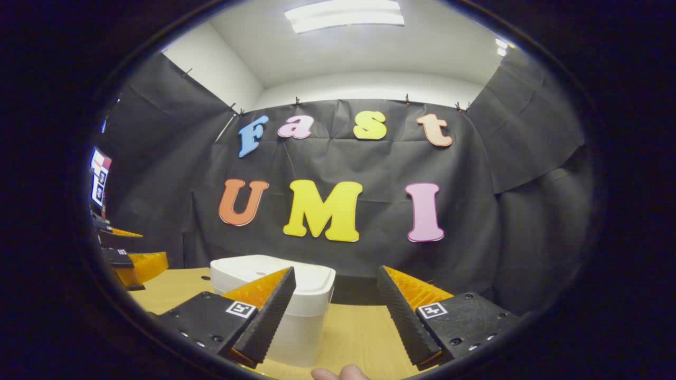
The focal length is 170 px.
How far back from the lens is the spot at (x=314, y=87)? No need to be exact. 63 inches.
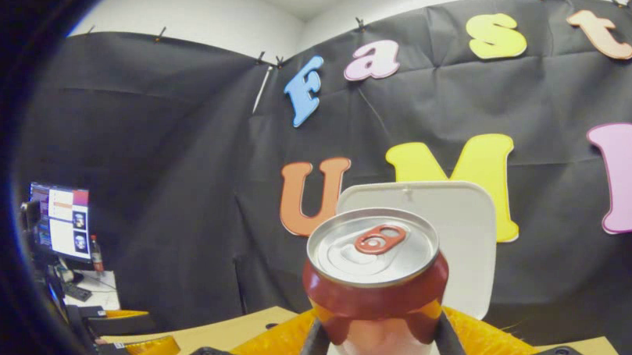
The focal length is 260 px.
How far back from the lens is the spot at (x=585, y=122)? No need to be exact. 12 inches.
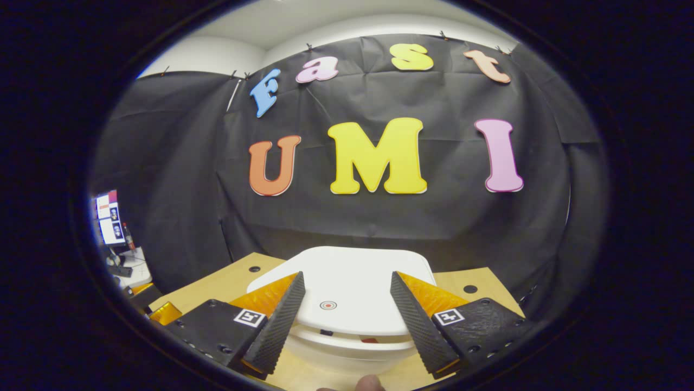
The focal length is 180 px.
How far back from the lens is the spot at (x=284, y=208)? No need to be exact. 29 inches.
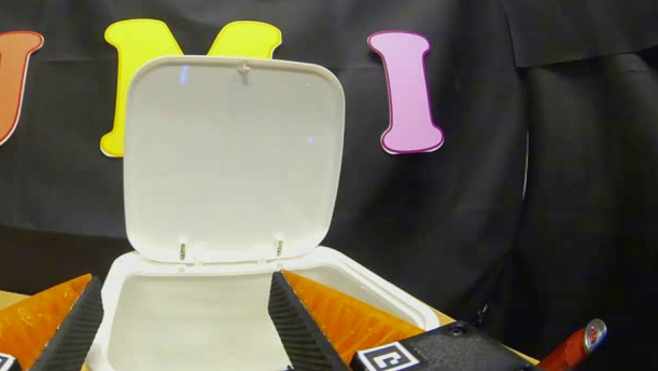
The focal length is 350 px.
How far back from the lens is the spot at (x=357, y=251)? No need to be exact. 30 inches.
